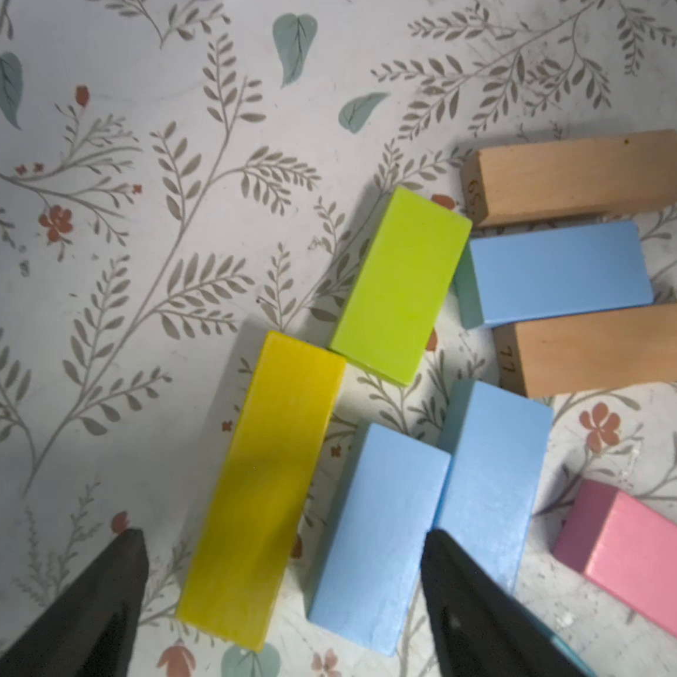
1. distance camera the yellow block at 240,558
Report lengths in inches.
Depth: 4.9 in.
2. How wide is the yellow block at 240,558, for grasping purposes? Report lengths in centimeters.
2.8 cm, roughly.
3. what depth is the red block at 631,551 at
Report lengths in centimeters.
Estimated at 12.6 cm.
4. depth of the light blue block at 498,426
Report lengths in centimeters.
That's 13.1 cm.
